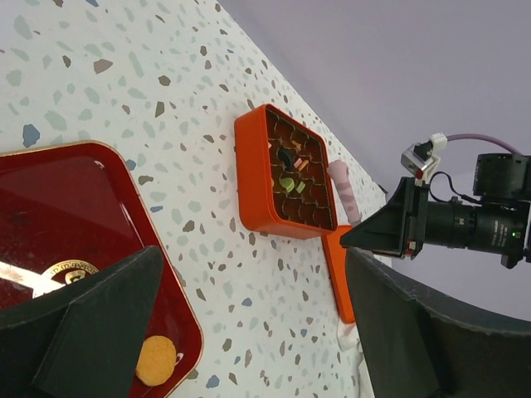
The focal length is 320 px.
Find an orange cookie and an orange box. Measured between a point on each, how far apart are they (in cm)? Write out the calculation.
Orange cookie: pixel (158, 358), depth ~ 29.8 cm
Orange box: pixel (274, 211), depth ~ 42.3 cm
Offset across the image ~ 17.3 cm
Depth offset = 42.3 - 29.8 = 12.5 cm
Distance = sqrt(offset across the image**2 + depth offset**2) = sqrt(17.3**2 + 12.5**2) = 21.3 cm
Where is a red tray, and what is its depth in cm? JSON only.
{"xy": [72, 206], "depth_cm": 28.3}
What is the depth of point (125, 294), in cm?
10.9
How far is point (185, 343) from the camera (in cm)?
32.8
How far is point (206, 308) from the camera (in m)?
0.370
